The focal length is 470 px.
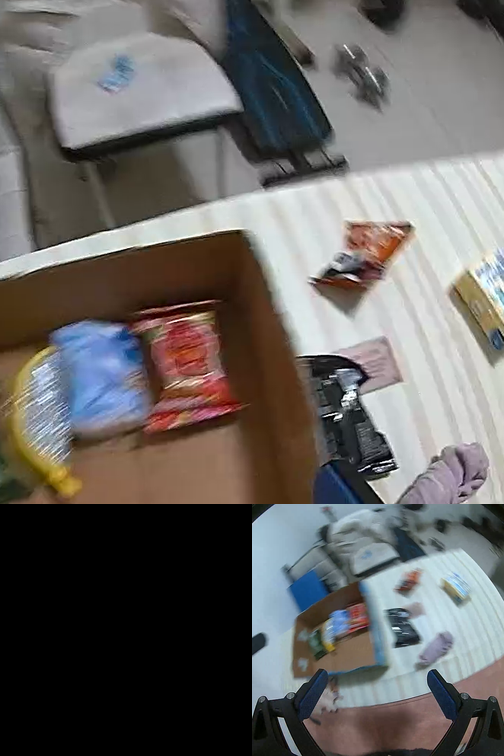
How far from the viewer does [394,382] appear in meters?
0.44

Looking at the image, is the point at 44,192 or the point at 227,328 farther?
the point at 44,192

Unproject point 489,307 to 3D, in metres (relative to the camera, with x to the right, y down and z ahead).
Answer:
(0.260, 0.047, 0.453)

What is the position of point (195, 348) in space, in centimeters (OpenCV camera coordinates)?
(-4.7, 8.2, 38.7)

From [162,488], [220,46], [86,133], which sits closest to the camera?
[162,488]

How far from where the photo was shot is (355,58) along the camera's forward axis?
5.791ft

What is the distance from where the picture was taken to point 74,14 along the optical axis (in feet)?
3.43

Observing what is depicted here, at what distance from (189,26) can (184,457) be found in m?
1.11

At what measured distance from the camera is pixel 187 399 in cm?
36.1

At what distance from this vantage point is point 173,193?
1.44m

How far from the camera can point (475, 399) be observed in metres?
0.44

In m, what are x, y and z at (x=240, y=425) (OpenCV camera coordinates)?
(-0.006, 0.150, 0.387)

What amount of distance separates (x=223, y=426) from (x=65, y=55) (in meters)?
1.10

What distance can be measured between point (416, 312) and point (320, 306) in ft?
0.36

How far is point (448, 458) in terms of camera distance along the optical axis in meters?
0.37

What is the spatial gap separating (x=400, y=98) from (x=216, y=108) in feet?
3.60

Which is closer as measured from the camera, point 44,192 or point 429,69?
point 44,192

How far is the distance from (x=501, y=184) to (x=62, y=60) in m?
1.06

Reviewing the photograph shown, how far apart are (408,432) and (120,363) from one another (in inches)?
11.16

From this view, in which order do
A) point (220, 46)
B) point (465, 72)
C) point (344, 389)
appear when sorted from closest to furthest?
point (344, 389)
point (220, 46)
point (465, 72)

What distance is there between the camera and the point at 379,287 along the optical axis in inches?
19.26

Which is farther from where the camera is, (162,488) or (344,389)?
(344,389)

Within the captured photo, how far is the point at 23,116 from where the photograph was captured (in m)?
1.22
